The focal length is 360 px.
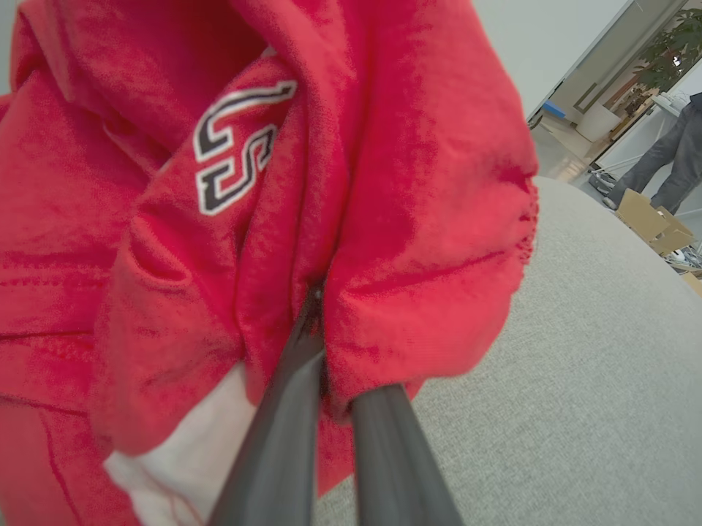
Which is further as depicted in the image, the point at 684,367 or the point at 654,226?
the point at 654,226

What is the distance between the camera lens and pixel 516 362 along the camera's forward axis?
0.796ft

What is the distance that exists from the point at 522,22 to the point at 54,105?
2.828ft

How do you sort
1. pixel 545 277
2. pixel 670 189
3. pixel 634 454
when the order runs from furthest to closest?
pixel 670 189
pixel 545 277
pixel 634 454

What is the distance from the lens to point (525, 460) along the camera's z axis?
0.632 feet

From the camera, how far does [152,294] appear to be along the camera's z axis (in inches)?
3.02

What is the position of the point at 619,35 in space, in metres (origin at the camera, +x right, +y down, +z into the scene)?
(2.481, -2.104, 3.375)

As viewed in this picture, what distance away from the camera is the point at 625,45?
345.9cm

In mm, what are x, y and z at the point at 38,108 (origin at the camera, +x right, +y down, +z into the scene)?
(-95, -47, 98)

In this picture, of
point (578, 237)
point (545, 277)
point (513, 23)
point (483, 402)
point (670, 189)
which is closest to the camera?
point (483, 402)

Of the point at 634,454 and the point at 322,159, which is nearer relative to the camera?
the point at 322,159

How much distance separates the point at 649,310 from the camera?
43.3cm

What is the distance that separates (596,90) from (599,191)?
1.81 m

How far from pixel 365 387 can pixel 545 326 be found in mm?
265

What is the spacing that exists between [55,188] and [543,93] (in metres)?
1.11

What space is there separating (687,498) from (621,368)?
9.5 cm

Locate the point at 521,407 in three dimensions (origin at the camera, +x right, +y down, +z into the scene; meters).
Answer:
(0.100, 0.085, 0.217)

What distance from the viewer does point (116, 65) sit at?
0.279 ft

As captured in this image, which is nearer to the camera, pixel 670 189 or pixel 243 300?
pixel 243 300

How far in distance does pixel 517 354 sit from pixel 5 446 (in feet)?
0.85

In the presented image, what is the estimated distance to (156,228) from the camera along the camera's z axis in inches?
3.12

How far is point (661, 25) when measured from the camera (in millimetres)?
3340

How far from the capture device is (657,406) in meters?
0.30
